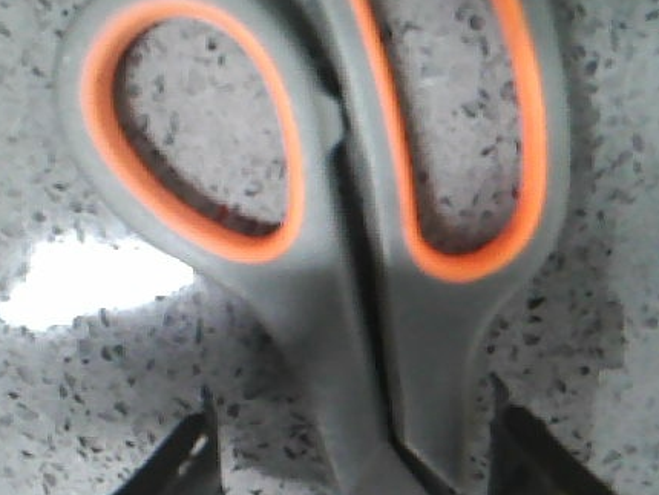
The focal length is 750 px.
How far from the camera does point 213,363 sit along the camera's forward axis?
0.130 meters

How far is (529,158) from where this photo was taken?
11.6 centimetres

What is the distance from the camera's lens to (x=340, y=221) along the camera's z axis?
118 millimetres

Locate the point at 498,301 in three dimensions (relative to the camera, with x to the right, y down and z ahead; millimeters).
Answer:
(27, 9, 119)

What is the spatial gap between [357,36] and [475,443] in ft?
0.240

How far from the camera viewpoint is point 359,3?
4.50 inches

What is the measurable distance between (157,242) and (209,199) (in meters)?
0.011

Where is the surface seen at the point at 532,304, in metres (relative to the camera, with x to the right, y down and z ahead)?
(0.035, 0.010, 0.129)

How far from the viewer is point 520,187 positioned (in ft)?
0.389

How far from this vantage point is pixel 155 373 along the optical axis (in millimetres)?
130

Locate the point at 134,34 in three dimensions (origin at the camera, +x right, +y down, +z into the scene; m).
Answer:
(-0.029, -0.032, 0.115)

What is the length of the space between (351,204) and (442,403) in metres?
0.036

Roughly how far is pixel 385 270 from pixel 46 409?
2.51 inches

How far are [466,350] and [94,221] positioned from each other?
65mm

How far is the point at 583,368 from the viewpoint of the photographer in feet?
0.429

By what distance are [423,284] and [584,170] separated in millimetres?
34

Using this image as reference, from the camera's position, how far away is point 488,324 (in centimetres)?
12.1

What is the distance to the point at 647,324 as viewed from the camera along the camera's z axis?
130mm
